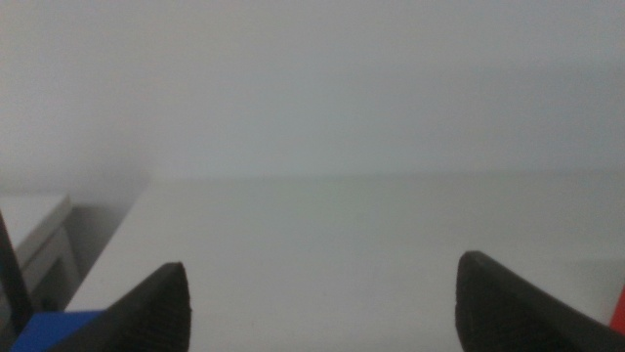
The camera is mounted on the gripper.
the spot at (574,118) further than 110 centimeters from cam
No
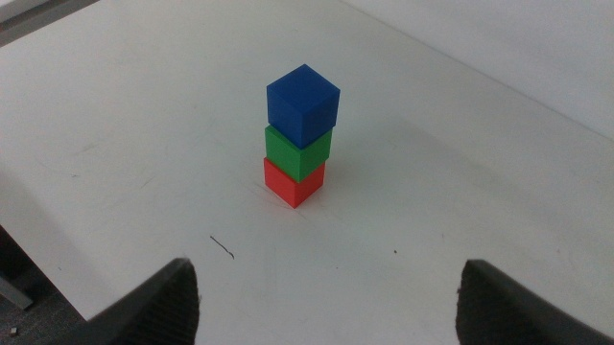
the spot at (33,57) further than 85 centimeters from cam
No
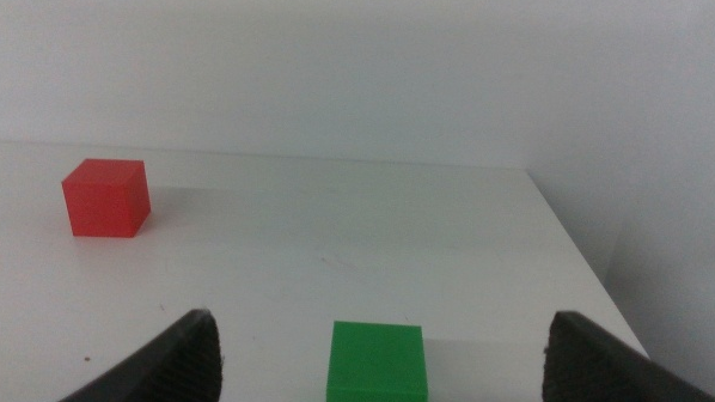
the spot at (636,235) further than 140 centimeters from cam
No
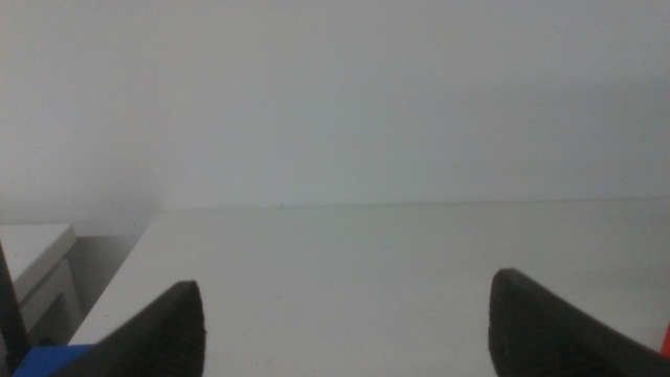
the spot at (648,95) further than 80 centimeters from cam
No
